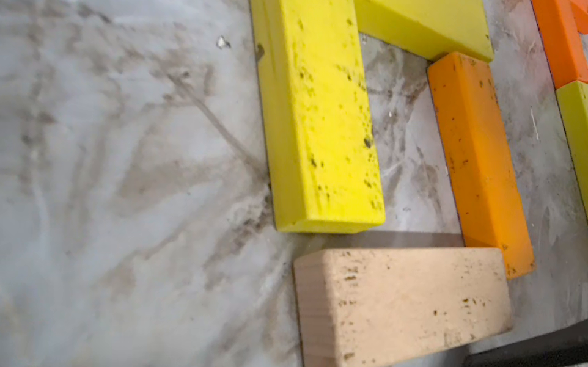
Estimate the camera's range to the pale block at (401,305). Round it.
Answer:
11 centimetres
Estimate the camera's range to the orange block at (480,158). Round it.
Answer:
16 centimetres
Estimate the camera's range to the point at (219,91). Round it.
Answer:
11 centimetres
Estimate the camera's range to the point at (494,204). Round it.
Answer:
16 centimetres
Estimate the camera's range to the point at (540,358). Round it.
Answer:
13 centimetres
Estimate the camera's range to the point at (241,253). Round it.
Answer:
10 centimetres
